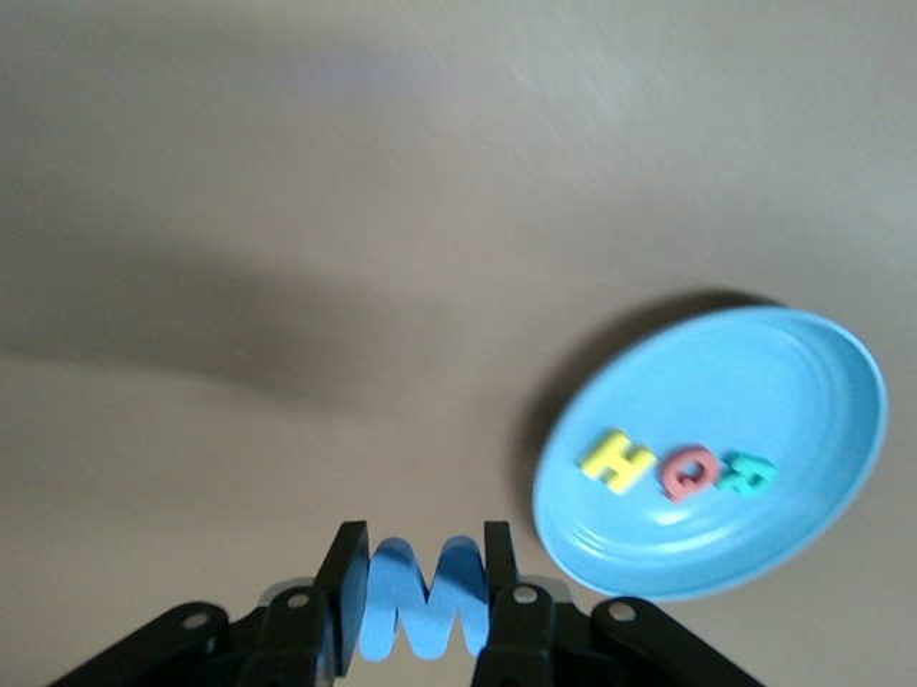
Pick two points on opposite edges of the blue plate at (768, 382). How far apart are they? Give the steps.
Real size ≈ 19.3 cm
Edges: (553, 558), (866, 349)
Size in pixels = √((866 - 553)² + (558 - 349)²) = 376 px
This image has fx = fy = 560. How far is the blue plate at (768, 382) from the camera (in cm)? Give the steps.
Distance = focal length × real size / size in pixels = 560 × 19.3 / 376 = 28.7 cm
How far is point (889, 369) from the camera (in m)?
0.314
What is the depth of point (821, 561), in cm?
38.7
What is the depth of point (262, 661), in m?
0.089
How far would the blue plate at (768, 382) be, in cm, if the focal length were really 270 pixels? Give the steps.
Distance = focal length × real size / size in pixels = 270 × 19.3 / 376 = 13.9 cm
